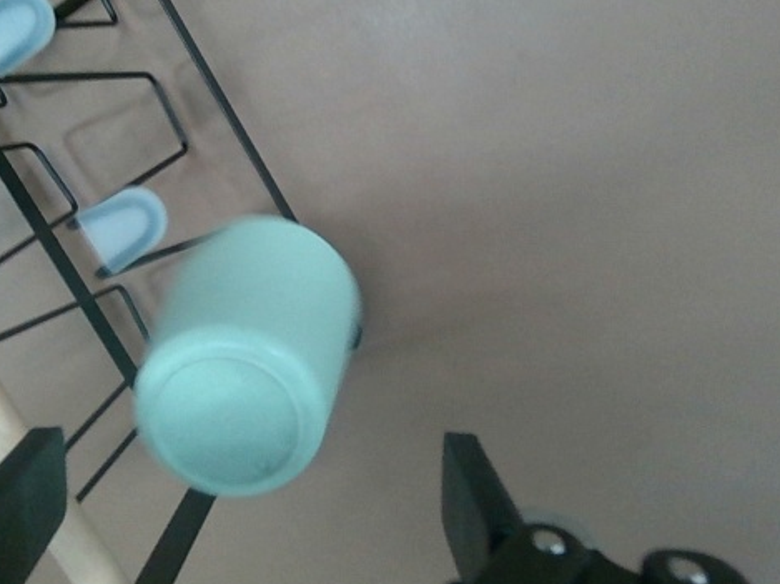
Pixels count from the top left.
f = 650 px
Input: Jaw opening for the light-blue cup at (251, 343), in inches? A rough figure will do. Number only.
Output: 3
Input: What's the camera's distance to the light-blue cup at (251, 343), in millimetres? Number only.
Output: 205
